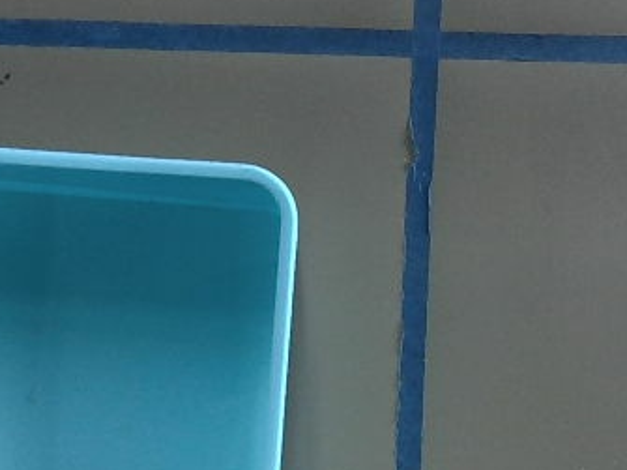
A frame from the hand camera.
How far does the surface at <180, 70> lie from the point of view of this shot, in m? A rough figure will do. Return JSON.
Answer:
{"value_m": 0.34}
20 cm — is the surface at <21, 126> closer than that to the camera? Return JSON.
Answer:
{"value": false}
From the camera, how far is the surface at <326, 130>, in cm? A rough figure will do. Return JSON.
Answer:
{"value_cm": 33}
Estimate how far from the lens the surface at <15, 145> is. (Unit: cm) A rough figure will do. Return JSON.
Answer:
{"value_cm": 34}
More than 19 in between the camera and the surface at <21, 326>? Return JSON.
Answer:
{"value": false}
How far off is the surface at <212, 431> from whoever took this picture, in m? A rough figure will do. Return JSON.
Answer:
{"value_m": 0.34}
